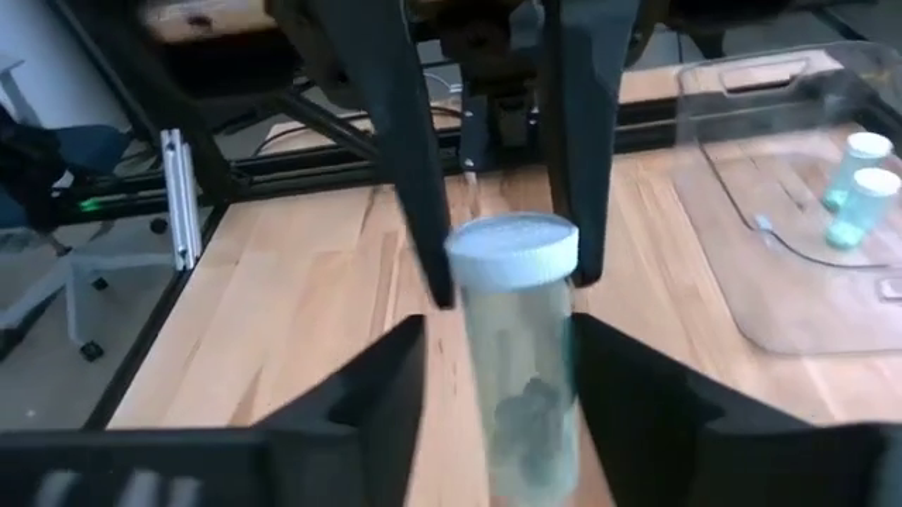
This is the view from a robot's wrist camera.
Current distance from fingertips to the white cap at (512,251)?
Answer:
0.027m.
